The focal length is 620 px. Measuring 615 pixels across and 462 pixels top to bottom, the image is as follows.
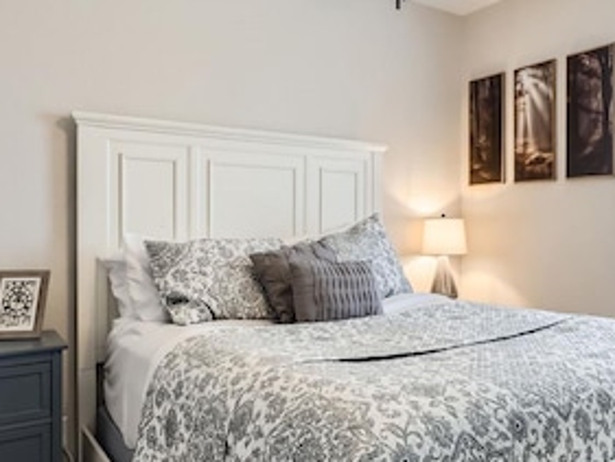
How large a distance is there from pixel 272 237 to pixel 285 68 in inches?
35.6

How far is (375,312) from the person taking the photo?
2.40 metres

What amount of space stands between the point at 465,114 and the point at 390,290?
5.38 ft

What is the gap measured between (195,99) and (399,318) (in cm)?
150

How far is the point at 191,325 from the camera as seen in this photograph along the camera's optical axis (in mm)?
2347

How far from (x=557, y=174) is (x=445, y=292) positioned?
95cm

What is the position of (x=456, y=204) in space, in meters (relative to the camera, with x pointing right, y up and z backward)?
(0.99, 0.17, -3.93)

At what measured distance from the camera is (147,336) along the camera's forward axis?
232cm

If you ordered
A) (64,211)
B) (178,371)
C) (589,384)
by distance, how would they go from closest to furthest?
(589,384) → (178,371) → (64,211)

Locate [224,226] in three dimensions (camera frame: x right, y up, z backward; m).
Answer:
(-0.36, 0.02, -3.03)

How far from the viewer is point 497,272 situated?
11.8ft

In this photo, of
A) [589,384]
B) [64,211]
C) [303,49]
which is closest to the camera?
[589,384]

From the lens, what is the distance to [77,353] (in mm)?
2788

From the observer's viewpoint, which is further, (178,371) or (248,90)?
(248,90)

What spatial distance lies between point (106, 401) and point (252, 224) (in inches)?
39.6

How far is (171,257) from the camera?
8.42 feet

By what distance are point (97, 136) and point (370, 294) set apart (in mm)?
1318

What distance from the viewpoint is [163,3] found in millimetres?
2994

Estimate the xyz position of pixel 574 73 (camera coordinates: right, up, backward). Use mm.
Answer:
(1430, 842, -3109)

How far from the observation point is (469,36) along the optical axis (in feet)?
12.8

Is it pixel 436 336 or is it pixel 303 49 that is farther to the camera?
pixel 303 49

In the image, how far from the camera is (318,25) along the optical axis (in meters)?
3.38

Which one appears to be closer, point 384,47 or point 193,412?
point 193,412
